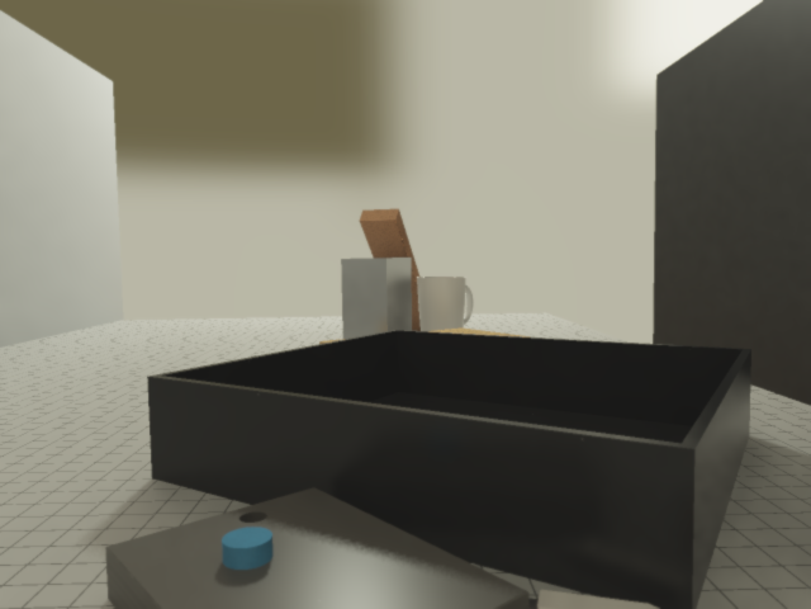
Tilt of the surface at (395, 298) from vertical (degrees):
0
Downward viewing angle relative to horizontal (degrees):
4
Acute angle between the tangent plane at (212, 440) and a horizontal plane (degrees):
90
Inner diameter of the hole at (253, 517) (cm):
1
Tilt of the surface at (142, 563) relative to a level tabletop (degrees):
0
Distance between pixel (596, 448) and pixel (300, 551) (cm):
11
